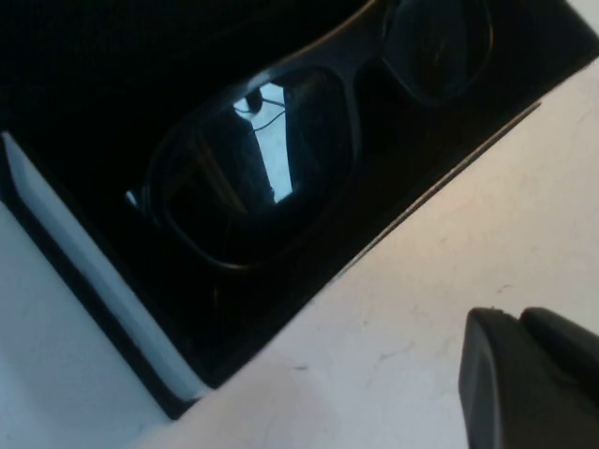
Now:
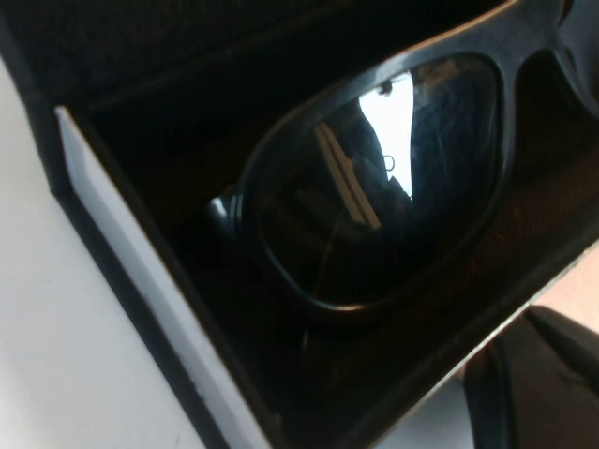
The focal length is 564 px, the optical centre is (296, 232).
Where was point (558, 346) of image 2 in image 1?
on the gripper
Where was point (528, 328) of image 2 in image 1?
on the gripper
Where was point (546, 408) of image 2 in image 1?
on the gripper
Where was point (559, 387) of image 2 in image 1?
on the gripper
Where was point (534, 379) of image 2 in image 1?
on the gripper
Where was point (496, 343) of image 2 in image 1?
on the gripper
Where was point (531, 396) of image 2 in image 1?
on the gripper
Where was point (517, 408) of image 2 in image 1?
on the gripper
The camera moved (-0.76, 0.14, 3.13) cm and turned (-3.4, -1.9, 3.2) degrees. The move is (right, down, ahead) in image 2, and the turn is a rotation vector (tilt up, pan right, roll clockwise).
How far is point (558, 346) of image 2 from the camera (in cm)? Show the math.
Same point in image 1: it moves with the camera, so can't triangulate
Depth ≈ 9.2 cm
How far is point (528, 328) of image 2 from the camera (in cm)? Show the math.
Same point in image 1: it moves with the camera, so can't triangulate
Depth ≈ 9.8 cm
